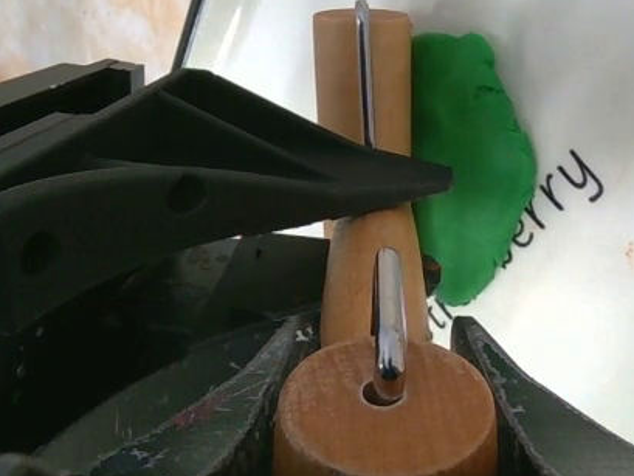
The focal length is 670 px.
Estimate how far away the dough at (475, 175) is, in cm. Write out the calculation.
Real size ≈ 9.0 cm
Endpoints: (472, 33), (478, 295)
Size in pixels = √((478 − 472)² + (295 − 33)²) = 262 px
Distance from the camera = focal length × real size ÷ size in pixels = 670 × 9.0 ÷ 262 = 23.0 cm
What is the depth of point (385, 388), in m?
0.097
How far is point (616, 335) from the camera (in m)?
0.211
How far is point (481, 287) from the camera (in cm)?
23.9
